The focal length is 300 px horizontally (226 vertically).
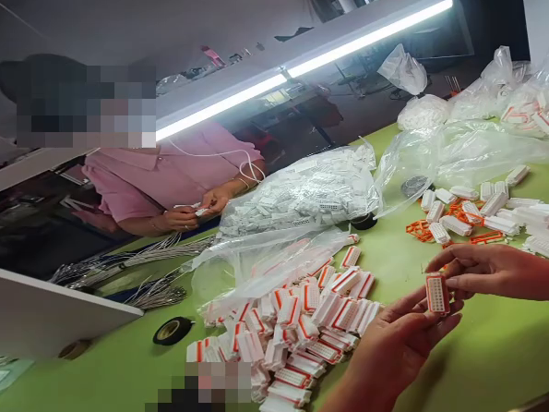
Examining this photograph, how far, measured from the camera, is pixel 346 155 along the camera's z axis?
2.282 feet

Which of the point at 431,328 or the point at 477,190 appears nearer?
the point at 431,328

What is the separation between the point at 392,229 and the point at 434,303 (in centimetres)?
25.6

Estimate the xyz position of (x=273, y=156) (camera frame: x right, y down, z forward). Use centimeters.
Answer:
(0.3, -76.7, 395.0)

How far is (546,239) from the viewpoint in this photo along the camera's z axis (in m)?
0.277

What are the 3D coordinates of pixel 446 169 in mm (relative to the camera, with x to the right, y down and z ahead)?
(253, -82, 421)

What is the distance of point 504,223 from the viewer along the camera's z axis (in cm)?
33.5

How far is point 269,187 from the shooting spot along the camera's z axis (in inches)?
26.50

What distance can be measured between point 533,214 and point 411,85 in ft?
1.983

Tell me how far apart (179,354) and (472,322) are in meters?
0.500

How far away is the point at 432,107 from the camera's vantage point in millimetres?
703

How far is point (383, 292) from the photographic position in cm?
40.0

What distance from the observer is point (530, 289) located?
184mm

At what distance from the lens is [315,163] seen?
65.1 centimetres

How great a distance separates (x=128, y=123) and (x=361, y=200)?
0.598 metres

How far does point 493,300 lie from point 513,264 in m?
0.123

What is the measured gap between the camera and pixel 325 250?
532 mm

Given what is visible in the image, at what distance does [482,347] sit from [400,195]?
375mm

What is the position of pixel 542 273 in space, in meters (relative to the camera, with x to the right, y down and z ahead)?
(0.207, 0.072, 0.182)
